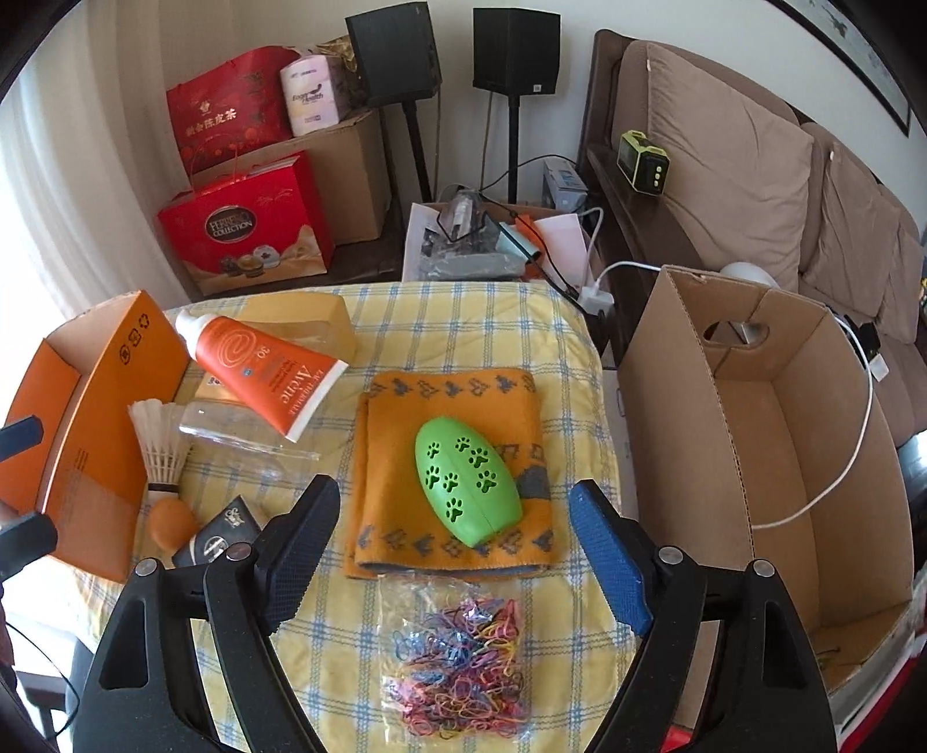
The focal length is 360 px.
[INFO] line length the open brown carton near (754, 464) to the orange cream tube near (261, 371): 449 mm
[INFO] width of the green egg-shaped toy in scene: 44 mm
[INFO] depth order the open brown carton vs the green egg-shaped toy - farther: the open brown carton
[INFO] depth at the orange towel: 216 mm
